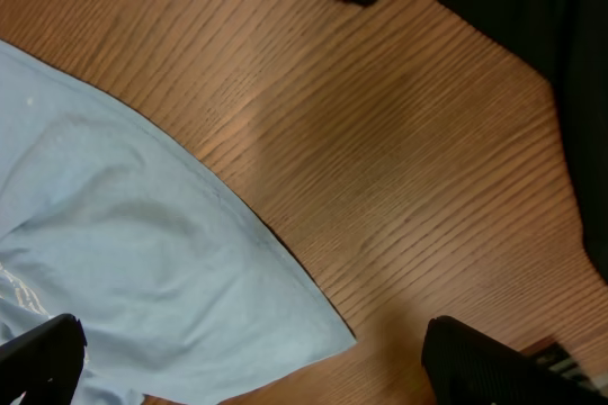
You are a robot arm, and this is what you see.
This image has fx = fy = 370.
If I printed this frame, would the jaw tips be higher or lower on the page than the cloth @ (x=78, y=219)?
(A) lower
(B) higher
A
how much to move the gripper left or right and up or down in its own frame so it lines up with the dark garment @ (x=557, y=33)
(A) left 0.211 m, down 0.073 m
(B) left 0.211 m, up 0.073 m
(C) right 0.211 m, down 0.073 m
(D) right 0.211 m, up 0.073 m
D
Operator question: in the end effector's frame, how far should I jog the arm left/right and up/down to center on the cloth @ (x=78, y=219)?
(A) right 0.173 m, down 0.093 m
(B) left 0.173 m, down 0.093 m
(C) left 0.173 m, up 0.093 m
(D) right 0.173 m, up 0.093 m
B
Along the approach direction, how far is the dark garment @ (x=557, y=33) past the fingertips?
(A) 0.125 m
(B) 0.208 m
B
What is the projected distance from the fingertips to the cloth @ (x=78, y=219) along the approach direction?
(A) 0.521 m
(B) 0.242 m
B
